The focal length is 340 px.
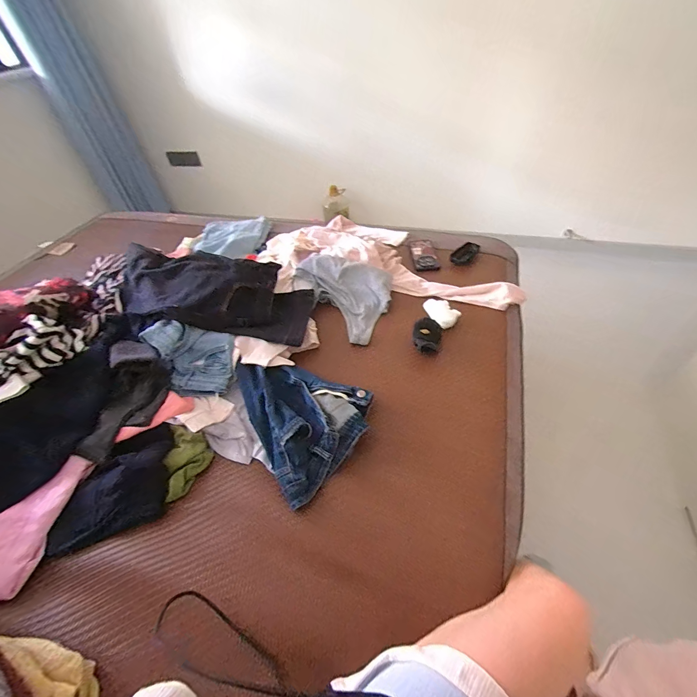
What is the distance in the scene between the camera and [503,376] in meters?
0.727

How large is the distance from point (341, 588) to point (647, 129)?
91.19 inches

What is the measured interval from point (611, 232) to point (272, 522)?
232.2cm

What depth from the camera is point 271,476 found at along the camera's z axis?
62.1 centimetres

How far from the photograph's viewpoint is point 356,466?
2.024 ft

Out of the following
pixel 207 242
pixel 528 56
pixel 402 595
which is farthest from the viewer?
pixel 528 56

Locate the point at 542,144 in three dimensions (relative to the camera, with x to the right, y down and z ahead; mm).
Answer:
(1088, -1141, 1875)

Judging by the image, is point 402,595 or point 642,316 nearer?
point 402,595

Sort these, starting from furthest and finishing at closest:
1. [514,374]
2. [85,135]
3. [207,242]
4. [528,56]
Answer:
[85,135]
[528,56]
[207,242]
[514,374]

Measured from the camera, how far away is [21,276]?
48.34 inches

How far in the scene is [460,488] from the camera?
586mm

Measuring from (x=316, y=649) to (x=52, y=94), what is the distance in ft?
8.740

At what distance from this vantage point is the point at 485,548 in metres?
0.523

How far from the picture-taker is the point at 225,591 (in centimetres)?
51.3

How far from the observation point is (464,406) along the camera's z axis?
27.19 inches

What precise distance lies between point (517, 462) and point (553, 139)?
1.994 meters

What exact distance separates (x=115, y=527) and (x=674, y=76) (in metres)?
2.530

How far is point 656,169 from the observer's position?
1.671m

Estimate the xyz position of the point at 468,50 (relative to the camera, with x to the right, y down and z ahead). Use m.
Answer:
(0.625, -1.546, 1.739)

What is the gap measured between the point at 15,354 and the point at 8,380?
0.183 ft

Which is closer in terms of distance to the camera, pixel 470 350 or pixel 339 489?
pixel 339 489

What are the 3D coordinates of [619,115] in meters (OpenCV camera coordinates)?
(1.337, -1.149, 1.656)

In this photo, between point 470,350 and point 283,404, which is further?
point 470,350
